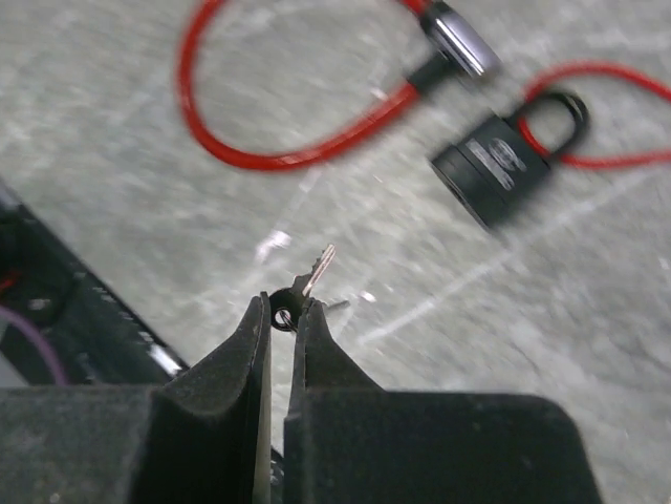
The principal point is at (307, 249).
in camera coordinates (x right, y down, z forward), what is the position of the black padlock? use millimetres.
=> (109, -48, 267)
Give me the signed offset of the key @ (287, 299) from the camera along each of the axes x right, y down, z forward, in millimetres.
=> (-6, 15, 138)
